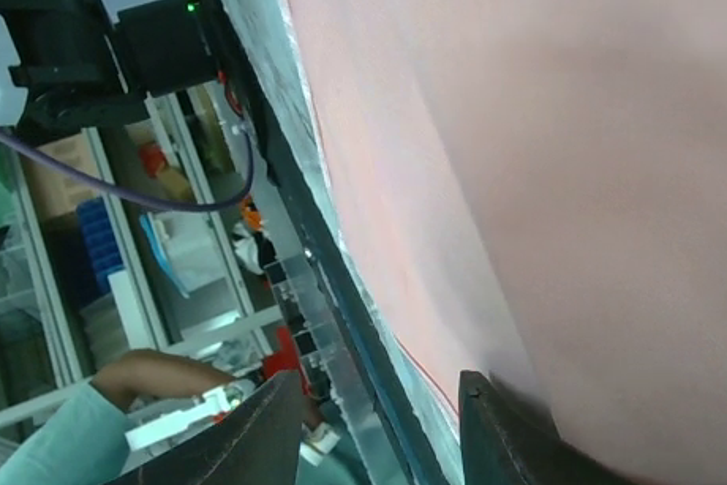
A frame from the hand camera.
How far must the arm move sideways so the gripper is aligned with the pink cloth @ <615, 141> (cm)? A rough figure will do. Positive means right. 3
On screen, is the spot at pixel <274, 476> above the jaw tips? no
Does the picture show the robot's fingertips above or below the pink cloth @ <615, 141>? below
